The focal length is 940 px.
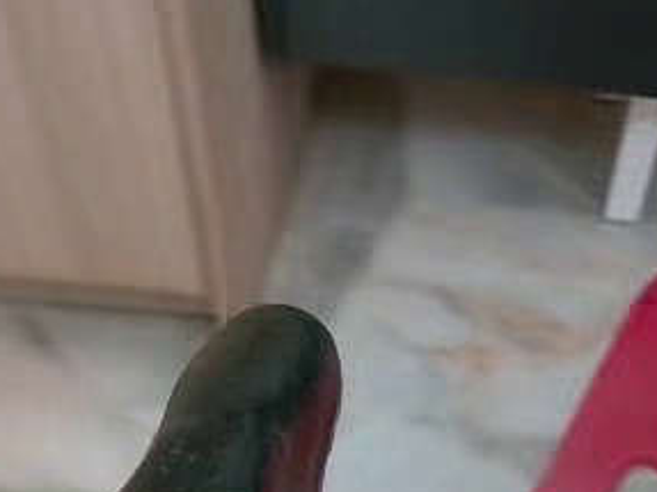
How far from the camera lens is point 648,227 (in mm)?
997

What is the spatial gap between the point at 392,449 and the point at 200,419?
0.733 metres

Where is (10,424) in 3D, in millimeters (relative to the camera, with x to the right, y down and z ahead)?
(-271, 154, 826)

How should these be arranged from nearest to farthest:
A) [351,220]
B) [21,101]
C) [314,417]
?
[314,417]
[21,101]
[351,220]

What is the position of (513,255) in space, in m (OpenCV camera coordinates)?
(0.195, 0.009, 0.964)

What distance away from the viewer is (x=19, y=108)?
70.0cm

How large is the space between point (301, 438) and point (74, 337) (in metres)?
0.846

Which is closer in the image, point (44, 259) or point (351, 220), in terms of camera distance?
point (44, 259)

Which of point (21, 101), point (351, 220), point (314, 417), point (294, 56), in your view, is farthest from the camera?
point (351, 220)

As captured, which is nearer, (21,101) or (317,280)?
(21,101)

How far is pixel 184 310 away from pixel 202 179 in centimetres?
17.2

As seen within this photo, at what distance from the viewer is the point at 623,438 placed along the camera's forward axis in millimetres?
365

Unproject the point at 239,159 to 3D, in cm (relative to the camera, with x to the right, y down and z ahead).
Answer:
(-7.1, -7.1, 79.3)

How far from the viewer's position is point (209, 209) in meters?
0.737

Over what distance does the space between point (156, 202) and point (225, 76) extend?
10.9 cm

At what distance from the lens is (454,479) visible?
76.3 centimetres

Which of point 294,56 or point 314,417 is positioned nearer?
point 314,417

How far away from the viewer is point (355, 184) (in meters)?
1.055

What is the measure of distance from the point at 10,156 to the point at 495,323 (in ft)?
1.471

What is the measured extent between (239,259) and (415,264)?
215mm

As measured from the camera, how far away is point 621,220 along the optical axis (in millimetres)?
1003

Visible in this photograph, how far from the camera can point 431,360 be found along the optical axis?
0.861m

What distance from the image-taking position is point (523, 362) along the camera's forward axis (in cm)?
85.6
